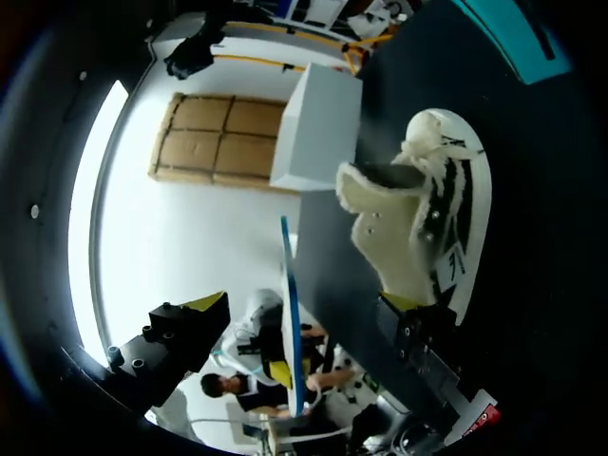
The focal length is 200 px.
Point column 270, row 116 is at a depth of 1.48 meters.
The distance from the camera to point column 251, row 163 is 1.44 meters.
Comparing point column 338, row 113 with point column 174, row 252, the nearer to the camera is point column 338, row 113.
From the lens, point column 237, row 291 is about 1.54 meters away.
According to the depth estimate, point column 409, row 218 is 0.19 meters from the camera.
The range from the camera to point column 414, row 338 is 0.06 meters.
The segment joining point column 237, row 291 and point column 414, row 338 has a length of 1.66 meters.
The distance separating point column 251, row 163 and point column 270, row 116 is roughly 0.46 meters.
